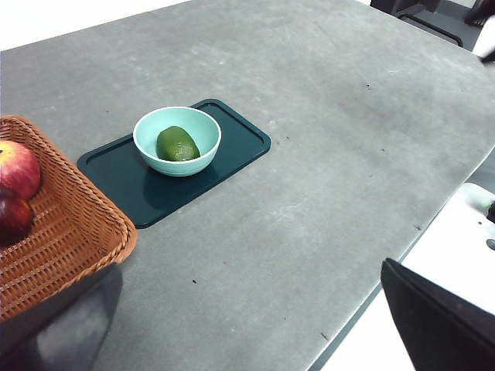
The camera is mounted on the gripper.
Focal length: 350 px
How far to the side of the end effector does the bowl at (x=203, y=158) lie? No need to be exact.
=> Left by 7 cm
